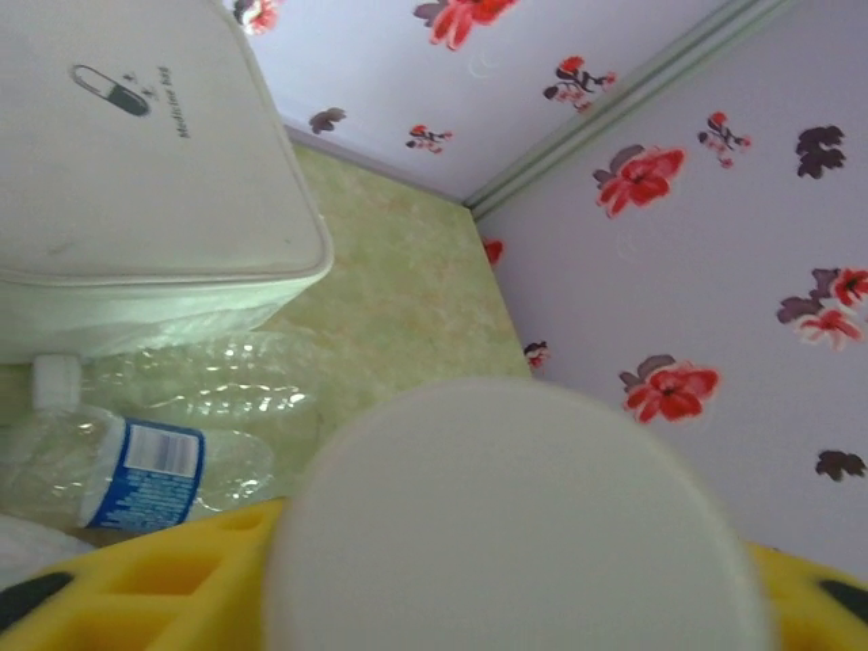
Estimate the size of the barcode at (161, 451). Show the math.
Actual size ≈ 3.3 cm
Opposite edges: (129, 446), (197, 457)
Apparent size = sqrt((197 - 129)^2 + (457 - 446)^2) = 69 px
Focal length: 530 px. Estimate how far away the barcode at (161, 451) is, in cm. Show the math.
Depth = focal length * actual size / apparent size = 530 * 3.3 / 69 = 25.3 cm
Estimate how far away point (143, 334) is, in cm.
30.8
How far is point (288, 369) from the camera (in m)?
0.419
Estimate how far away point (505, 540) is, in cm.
6.0
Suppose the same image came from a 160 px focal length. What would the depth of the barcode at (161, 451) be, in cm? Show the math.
Depth = focal length * actual size / apparent size = 160 * 3.3 / 69 = 7.7 cm
